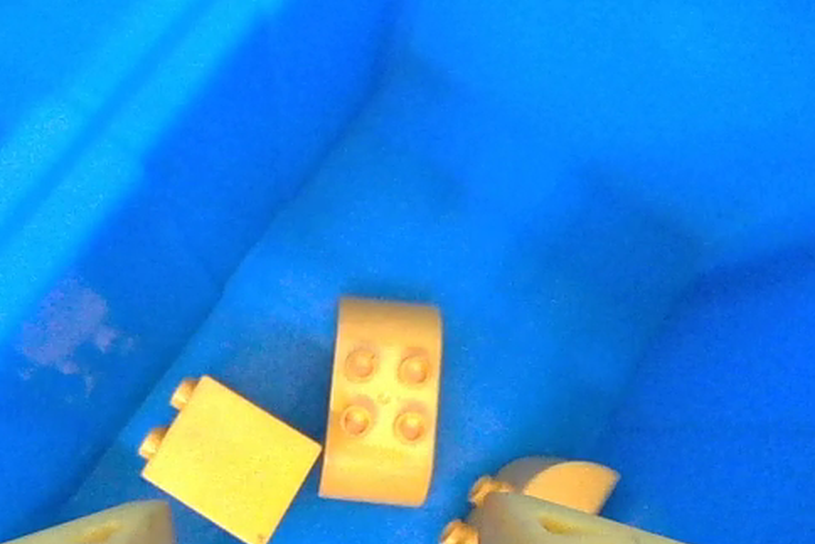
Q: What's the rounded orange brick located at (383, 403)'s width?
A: ~3.2 cm
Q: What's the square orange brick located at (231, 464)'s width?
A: ~3.8 cm
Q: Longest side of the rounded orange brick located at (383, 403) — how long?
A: ~6.0 cm
